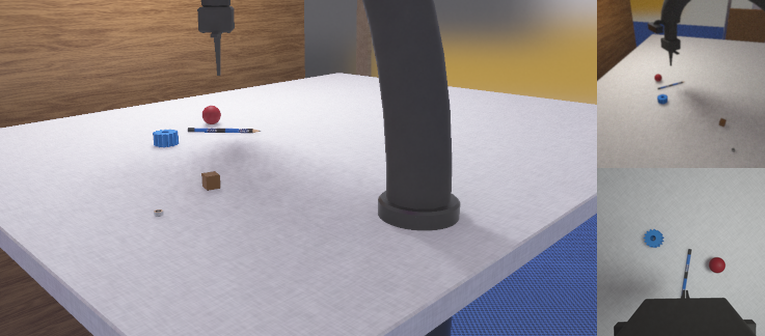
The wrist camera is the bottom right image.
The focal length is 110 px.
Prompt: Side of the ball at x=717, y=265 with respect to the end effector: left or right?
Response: right

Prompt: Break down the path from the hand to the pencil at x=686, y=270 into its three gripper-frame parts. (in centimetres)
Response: right by 0.3; up by 1.0; forward by 9.5

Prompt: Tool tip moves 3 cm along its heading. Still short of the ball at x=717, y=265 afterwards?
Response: yes

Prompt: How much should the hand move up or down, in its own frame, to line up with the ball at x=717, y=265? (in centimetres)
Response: up by 2.8

